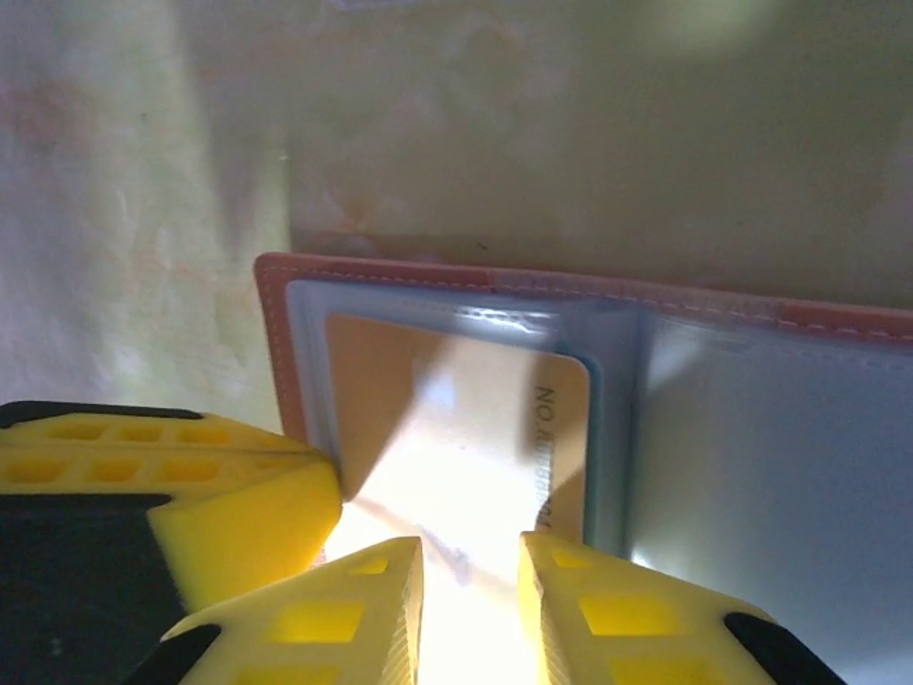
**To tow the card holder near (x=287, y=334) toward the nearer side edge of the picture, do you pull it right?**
No

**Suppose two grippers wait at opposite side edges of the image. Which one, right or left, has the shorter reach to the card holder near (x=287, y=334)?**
Left

